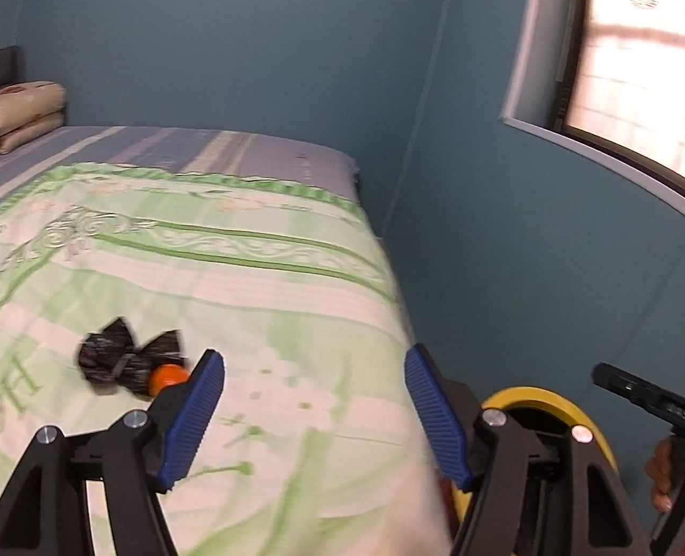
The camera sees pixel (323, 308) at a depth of 45.3 centimeters.
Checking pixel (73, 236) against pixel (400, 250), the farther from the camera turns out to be pixel (400, 250).
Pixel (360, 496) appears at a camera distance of 25.0 centimeters.
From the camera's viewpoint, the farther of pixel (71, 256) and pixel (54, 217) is pixel (54, 217).
